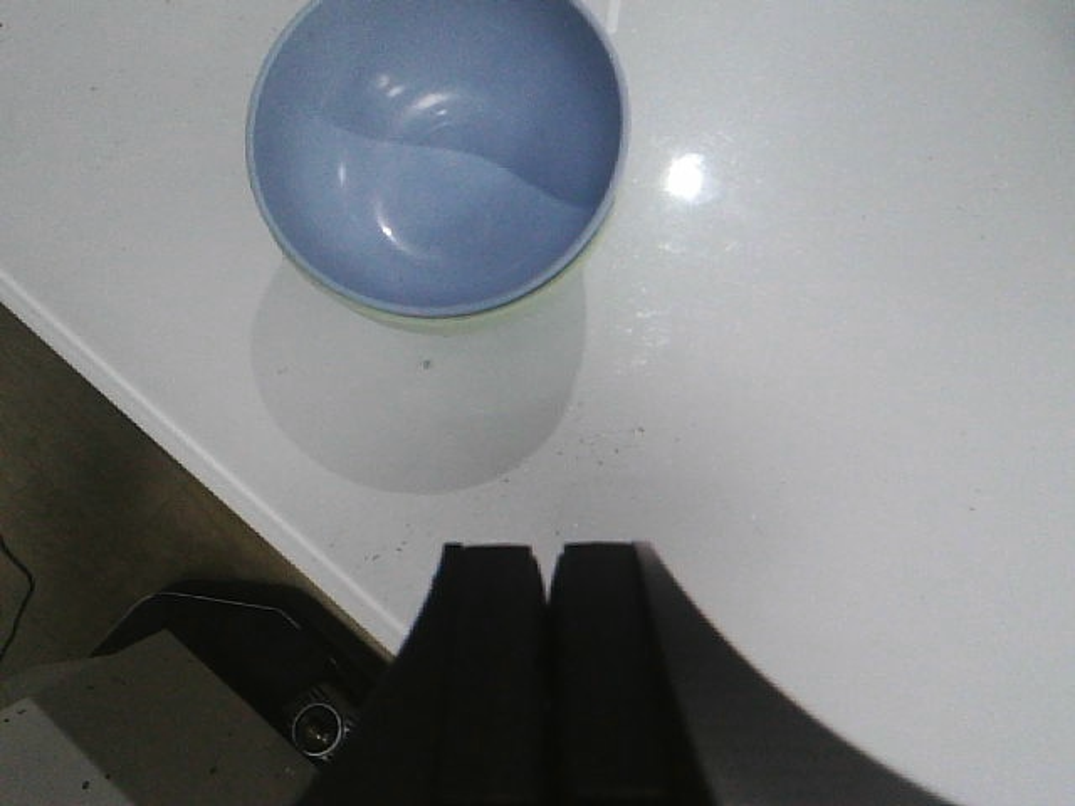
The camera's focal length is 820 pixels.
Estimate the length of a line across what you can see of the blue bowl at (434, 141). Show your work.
True span: about 13.2 cm
Edge pixels: (247, 158), (620, 158)
Span in the image = 620 - 247 = 373 px
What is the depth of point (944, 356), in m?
0.338
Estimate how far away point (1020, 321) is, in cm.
34.3
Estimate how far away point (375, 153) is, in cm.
35.0
